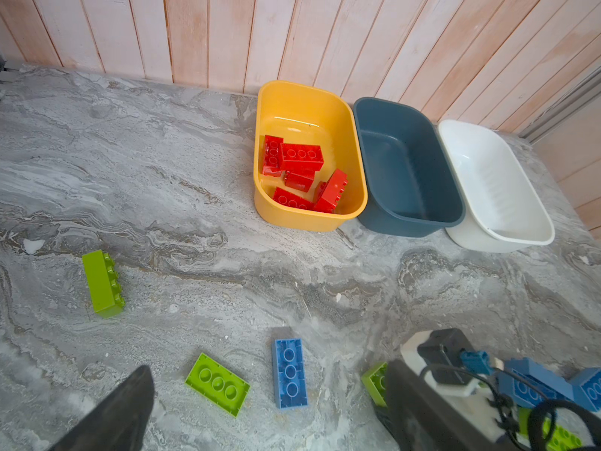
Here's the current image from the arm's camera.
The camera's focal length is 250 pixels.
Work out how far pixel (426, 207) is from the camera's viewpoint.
Approx. 476mm
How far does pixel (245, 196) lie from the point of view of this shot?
Approx. 382mm
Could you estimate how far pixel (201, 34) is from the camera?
Approx. 415mm
